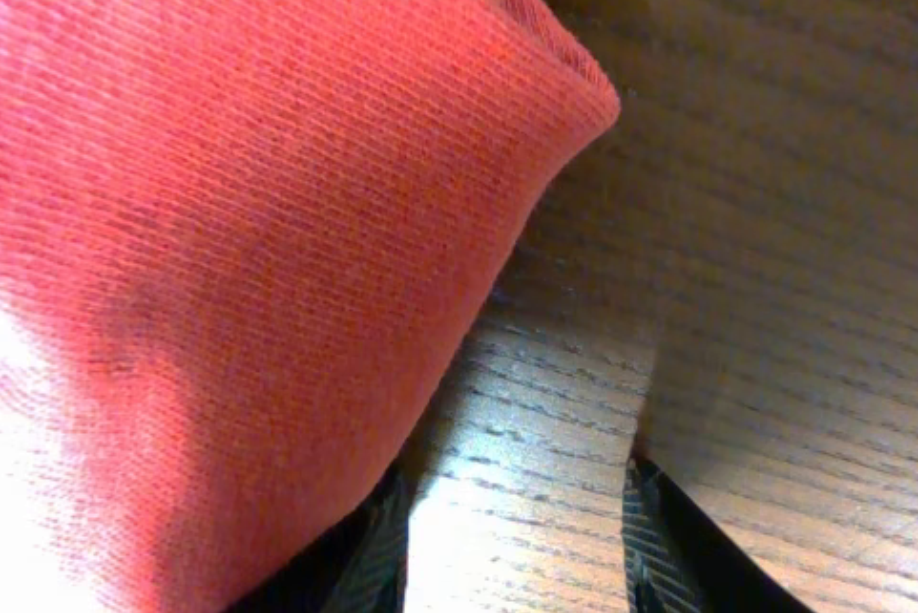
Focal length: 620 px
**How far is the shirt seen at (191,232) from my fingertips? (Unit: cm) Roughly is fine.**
6 cm

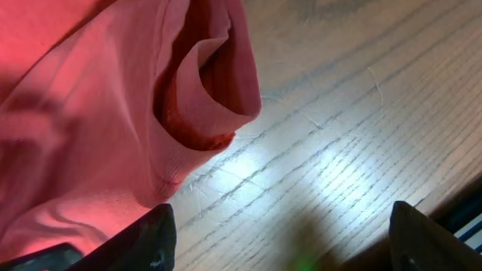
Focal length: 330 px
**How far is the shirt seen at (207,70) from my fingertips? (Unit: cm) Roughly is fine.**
12 cm

